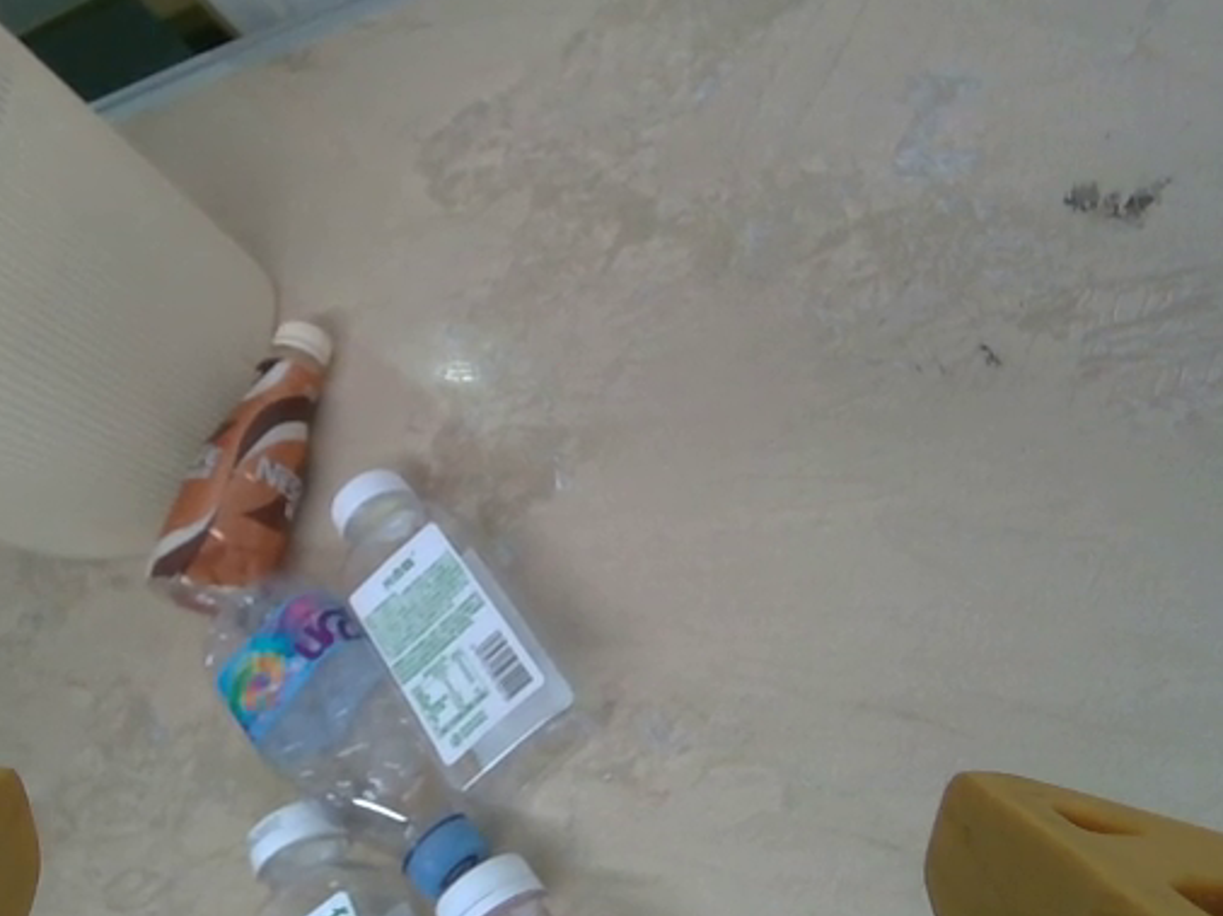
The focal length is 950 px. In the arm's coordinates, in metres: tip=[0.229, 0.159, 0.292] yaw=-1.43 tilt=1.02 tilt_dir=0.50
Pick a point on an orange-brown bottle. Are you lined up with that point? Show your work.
Orange-brown bottle: at (223, 545)
Spot straight below the gripper: (912, 903)
Gap right in the image ~ -0.276 m
Gap up in the image ~ 0.162 m
Image right, in the arm's axes = (cos(yaw), sin(yaw)) = (cos(-1.43), sin(-1.43)) = (0.140, -0.990)
Image up, in the arm's axes = (-sin(yaw), cos(yaw)) = (0.990, 0.140)
Move = gap right * image right + gap up * image up = -0.276 * (0.140, -0.990) + 0.162 * (0.990, 0.140) = (0.122, 0.296) m
Goal = tip + move = (0.229, 0.159) + (0.122, 0.296) = (0.351, 0.455) m
Length of the move = sqrt(0.122**2 + 0.296**2) = 0.320 m
Lined up (within 0.02 m)? 0.320 >= 0.02, so no
